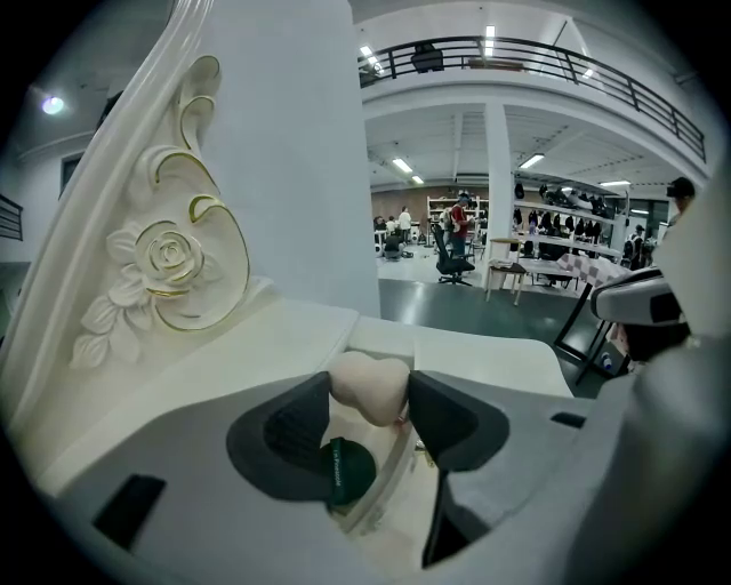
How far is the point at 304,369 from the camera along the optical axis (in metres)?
0.122

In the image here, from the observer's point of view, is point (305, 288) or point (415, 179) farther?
point (415, 179)

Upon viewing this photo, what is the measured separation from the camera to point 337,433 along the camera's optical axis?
0.137 meters

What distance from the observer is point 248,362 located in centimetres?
12.8

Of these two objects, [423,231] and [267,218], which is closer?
[267,218]

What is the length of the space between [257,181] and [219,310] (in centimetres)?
18.1

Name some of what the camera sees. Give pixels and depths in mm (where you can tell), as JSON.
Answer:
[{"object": "beige heart-shaped makeup sponge", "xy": [368, 386], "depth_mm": 89}, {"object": "white box", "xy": [393, 461]}]

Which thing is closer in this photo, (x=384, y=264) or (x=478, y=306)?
(x=478, y=306)

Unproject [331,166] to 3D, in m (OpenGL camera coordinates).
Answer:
(-0.081, 0.283, -0.345)

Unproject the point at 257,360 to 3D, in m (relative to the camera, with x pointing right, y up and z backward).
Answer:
(-0.096, -0.063, -0.131)

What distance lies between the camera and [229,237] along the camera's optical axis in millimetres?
153

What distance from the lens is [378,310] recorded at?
71.3 cm

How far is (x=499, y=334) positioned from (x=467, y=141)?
329.6 centimetres

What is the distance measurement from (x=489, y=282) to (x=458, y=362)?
199.9cm

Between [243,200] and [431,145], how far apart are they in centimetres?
384.2

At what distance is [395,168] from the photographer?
3.409 meters

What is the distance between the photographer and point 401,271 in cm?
328.9

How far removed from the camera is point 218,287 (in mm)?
151
